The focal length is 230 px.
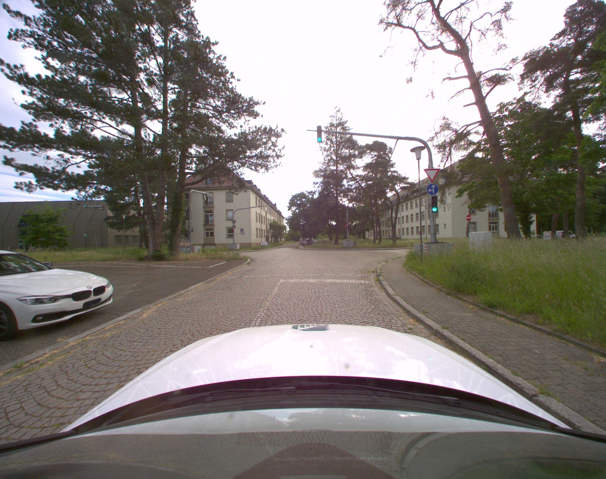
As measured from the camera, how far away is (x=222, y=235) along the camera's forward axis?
147ft

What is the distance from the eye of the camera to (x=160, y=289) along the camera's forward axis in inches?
291

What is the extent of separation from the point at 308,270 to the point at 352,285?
3685 mm

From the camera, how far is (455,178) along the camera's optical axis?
14701 millimetres

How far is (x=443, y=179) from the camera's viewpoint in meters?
14.1

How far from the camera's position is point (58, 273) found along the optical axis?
4.62 m

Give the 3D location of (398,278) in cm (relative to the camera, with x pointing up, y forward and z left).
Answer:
(-140, 799, -321)

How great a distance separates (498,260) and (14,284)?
30.4 feet

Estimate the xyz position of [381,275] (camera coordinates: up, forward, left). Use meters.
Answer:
(-1.43, 8.72, -2.86)

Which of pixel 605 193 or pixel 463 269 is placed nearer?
pixel 463 269

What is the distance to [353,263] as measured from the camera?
13503mm

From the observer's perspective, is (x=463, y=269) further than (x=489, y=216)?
No

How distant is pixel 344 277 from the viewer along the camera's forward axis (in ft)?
29.1

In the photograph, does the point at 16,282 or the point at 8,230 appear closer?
the point at 16,282

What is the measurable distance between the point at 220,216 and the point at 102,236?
23.7 meters

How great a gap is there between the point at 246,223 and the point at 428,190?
38.0m

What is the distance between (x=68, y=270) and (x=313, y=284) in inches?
237

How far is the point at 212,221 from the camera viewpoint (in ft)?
166

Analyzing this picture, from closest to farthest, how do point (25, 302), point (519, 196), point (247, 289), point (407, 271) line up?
point (25, 302)
point (247, 289)
point (407, 271)
point (519, 196)

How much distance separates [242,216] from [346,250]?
972 inches

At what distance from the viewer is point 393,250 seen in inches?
1020

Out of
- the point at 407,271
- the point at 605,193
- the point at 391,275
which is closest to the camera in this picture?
the point at 391,275

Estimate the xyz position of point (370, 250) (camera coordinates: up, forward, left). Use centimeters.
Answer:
(-143, 2604, -727)
